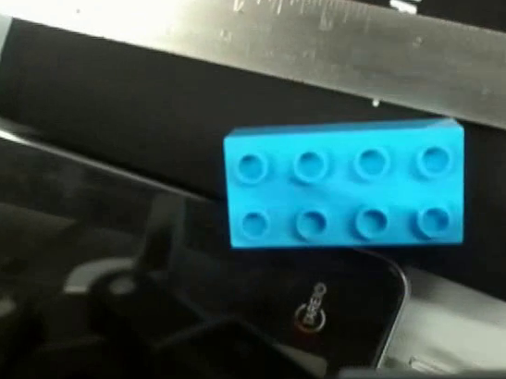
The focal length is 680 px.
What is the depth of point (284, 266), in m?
0.242
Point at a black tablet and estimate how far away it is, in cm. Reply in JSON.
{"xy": [12, 227], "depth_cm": 24.7}
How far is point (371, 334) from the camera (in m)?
0.247
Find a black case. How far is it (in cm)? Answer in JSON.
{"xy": [160, 102], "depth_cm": 23.0}
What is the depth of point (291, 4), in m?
0.201
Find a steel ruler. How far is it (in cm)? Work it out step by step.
Pixel: (291, 38)
Opposite edges: (326, 88), (346, 0)
Apparent size = √((346 - 326)² + (88 - 0)²) = 90 px
True size ≈ 2.6 cm
Distance from the camera = focal length · true size / apparent size = 680 · 2.6 / 90 = 19.6 cm
